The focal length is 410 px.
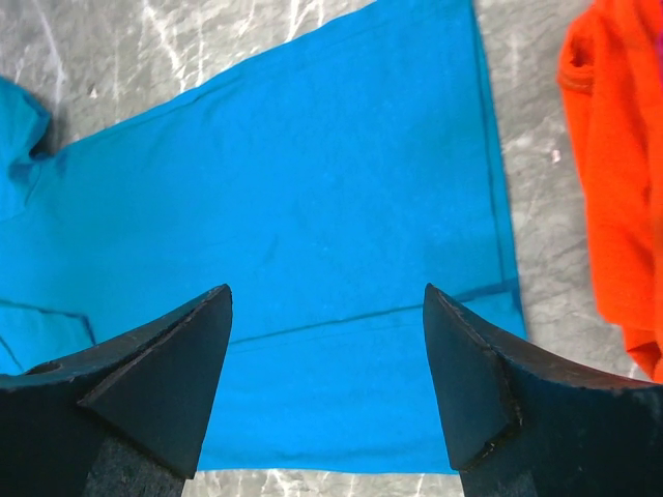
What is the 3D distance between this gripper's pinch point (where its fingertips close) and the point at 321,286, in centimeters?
15.6

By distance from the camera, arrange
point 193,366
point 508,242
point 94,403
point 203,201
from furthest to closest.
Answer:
point 203,201 → point 508,242 → point 193,366 → point 94,403

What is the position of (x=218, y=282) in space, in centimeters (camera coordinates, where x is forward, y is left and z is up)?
(33.8, 10.1, -3.0)

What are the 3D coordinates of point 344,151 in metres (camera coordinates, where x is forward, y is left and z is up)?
(0.277, -0.003, 0.065)

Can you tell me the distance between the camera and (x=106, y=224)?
0.370 m

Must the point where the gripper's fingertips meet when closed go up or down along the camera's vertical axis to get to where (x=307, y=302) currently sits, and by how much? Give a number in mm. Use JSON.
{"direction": "down", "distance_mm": 25}

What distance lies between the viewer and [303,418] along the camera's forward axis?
1.102ft

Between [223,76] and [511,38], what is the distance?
0.196 meters

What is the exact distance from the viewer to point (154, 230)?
351 mm

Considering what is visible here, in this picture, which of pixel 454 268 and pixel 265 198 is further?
pixel 265 198

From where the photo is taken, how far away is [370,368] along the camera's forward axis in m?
0.304

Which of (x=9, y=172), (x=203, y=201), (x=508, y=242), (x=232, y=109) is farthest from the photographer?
(x=9, y=172)

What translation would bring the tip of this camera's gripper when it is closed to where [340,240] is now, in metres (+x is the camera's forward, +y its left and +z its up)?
(0.142, -0.006, 0.023)

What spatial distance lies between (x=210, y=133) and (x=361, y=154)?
122 millimetres

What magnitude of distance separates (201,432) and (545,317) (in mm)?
216

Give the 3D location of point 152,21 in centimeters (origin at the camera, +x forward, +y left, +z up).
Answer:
(31.2, 14.5, 17.5)

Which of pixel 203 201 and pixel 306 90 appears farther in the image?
pixel 203 201

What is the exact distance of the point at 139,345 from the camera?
89mm

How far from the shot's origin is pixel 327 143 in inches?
11.02

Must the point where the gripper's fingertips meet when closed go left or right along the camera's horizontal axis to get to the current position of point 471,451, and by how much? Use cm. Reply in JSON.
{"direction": "right", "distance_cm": 3.6}

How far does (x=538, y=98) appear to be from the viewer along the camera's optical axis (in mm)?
231

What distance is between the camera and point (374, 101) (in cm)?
26.3

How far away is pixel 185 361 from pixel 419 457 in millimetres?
256

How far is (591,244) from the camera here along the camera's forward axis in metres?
0.227

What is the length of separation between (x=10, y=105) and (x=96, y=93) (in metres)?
0.107

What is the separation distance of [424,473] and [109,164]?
364mm

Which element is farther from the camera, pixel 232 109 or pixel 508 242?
pixel 232 109
